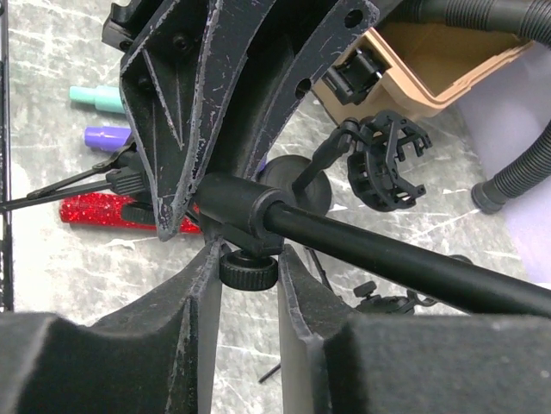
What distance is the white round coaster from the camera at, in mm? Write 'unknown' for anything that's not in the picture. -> unknown
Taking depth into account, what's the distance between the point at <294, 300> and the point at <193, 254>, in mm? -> 401
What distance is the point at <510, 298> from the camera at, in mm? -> 77
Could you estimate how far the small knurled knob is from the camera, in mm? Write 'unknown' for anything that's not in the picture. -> 128
